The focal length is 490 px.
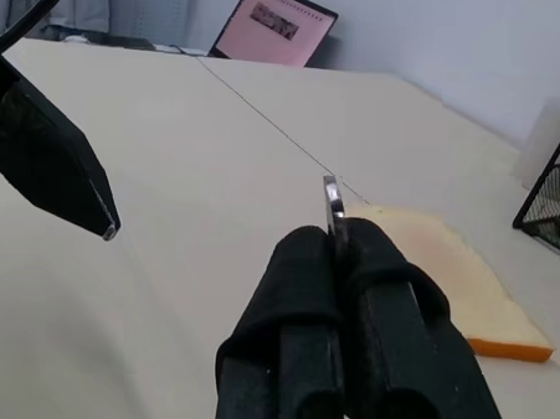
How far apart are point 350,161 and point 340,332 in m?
0.42

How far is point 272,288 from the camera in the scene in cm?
7.2

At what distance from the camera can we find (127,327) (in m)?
0.23

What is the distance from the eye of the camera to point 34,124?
0.490 feet

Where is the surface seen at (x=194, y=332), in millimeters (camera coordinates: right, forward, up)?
(-41, 235, -59)

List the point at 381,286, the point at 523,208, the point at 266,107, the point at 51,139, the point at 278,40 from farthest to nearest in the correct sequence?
the point at 278,40 > the point at 266,107 > the point at 523,208 > the point at 51,139 > the point at 381,286

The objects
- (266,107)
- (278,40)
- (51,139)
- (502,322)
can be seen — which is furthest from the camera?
(278,40)

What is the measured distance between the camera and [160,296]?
0.820ft

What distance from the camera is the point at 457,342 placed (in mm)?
66

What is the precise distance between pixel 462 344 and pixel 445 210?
396 millimetres

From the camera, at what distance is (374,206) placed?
386 mm

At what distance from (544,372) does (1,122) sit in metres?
0.30

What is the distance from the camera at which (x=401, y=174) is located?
0.49 m

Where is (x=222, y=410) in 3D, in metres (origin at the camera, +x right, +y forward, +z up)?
(-0.007, 0.061, -0.025)

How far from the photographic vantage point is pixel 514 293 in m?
0.35

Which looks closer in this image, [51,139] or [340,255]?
[340,255]

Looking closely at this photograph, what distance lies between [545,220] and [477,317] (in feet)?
0.74

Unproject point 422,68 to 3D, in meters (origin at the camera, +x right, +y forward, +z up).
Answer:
(0.254, 0.860, 0.250)

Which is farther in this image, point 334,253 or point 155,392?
point 155,392

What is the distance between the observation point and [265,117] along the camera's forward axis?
528mm

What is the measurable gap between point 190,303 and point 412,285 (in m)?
0.20

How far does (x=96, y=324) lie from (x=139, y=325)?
0.02 meters

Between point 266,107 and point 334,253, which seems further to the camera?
point 266,107
